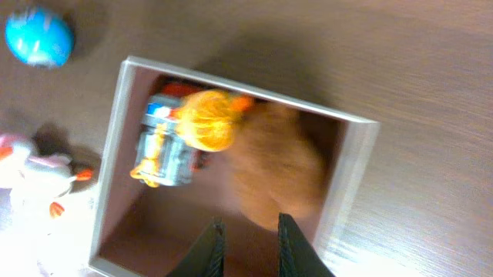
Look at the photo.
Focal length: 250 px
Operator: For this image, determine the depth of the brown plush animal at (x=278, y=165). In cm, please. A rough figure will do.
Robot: 19
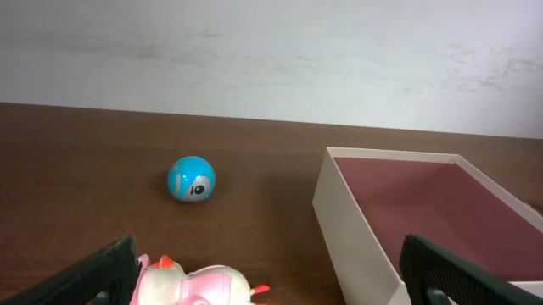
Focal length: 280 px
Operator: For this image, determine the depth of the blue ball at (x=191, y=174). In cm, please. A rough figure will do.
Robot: 33
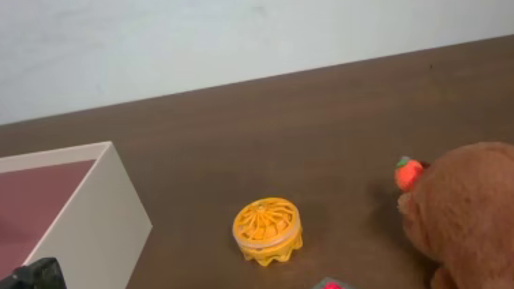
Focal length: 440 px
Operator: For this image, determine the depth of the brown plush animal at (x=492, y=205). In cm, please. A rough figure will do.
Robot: 23
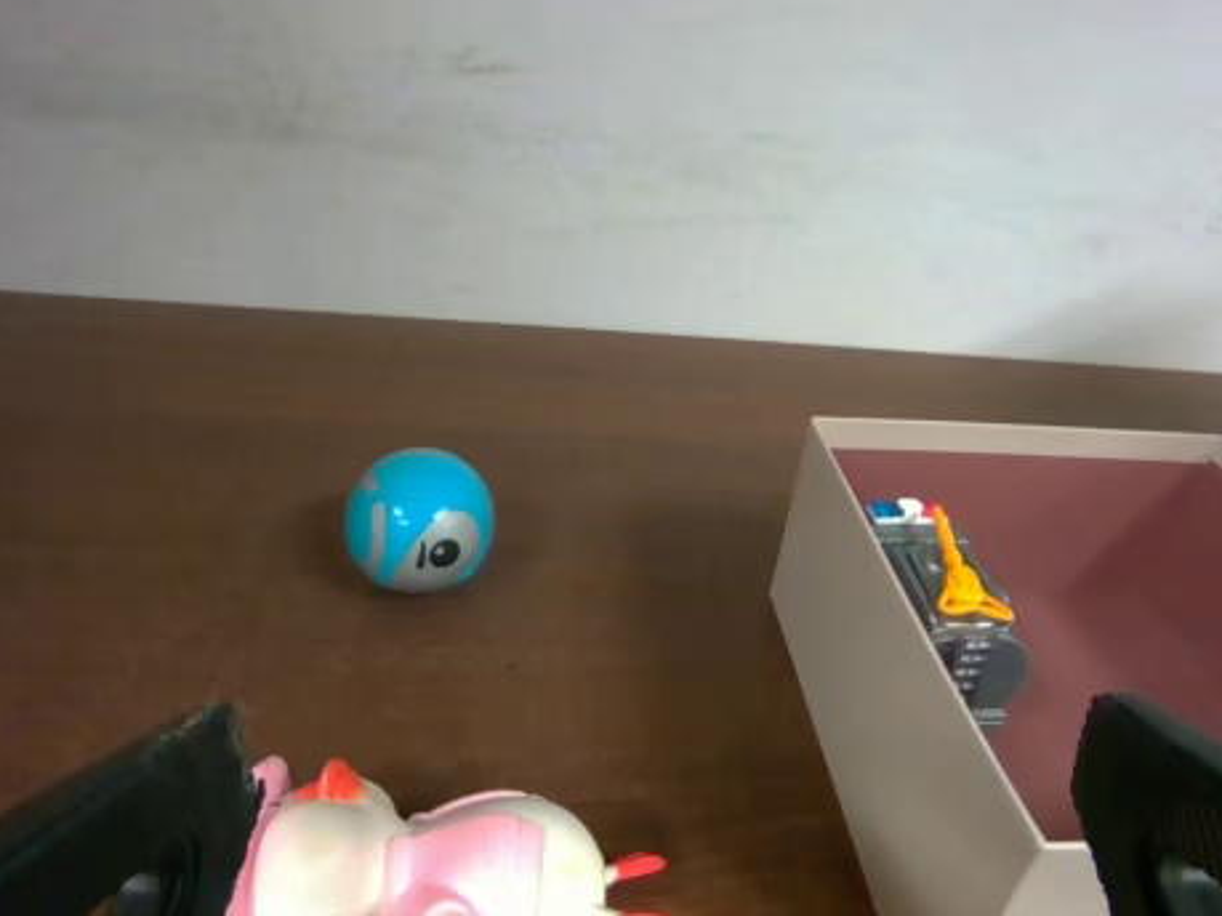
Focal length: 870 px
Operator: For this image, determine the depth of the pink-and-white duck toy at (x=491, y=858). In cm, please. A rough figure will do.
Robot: 21
